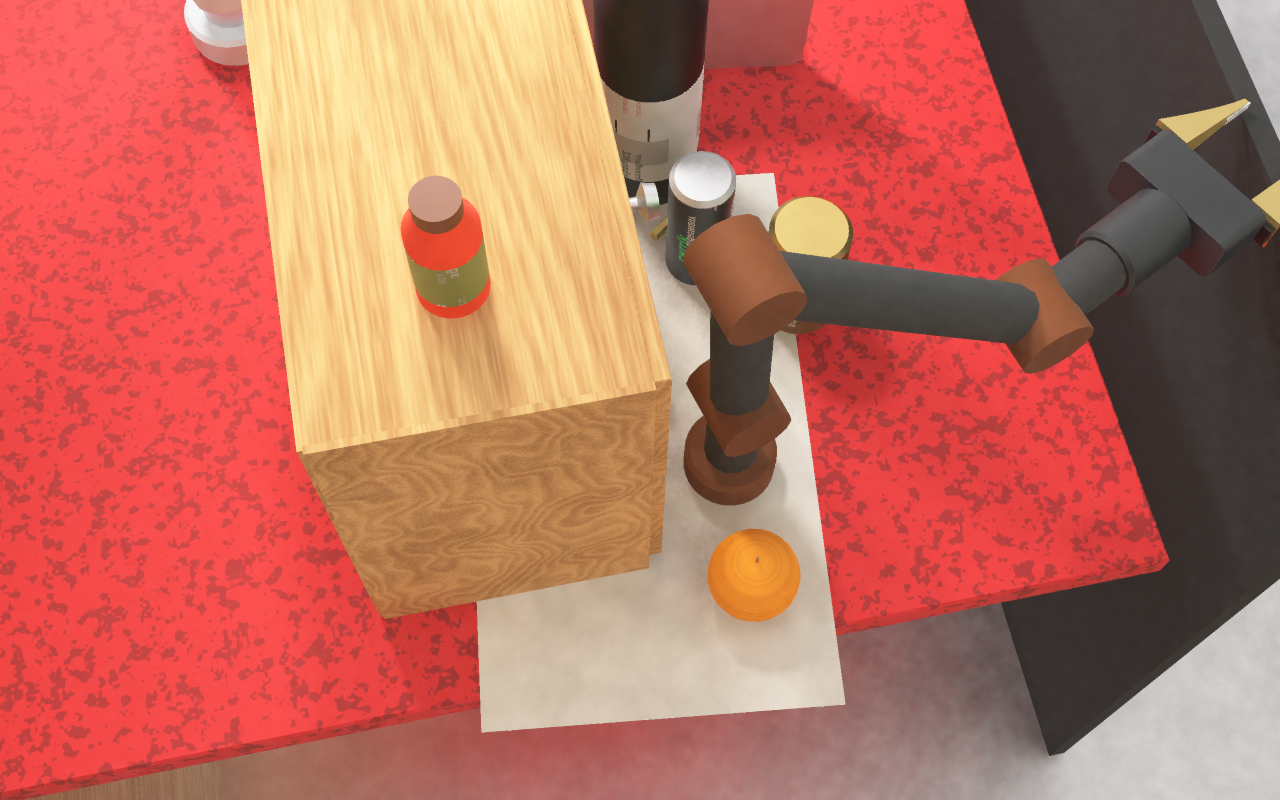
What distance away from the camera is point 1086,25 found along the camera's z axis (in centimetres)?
146.1

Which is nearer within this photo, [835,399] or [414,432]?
[414,432]

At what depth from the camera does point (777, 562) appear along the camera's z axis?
1159 millimetres

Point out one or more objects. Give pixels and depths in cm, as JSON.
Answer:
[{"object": "bottle", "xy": [445, 249], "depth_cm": 87.0}]

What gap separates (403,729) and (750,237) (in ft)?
4.00

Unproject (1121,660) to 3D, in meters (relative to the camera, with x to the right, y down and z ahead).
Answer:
(0.520, 0.281, 1.670)

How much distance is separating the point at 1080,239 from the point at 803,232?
21.0 centimetres

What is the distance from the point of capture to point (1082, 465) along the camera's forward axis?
4.141 ft

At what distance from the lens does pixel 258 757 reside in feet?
6.47

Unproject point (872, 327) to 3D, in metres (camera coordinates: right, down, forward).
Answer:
(0.153, -0.048, 1.019)

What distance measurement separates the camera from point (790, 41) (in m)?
1.38

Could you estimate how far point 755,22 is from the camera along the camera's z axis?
1350mm

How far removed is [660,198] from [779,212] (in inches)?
6.50

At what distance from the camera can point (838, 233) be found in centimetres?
120.9

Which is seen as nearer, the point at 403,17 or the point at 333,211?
the point at 333,211

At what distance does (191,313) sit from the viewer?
4.311 ft

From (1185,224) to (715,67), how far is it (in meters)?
0.48

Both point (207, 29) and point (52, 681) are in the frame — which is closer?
point (52, 681)
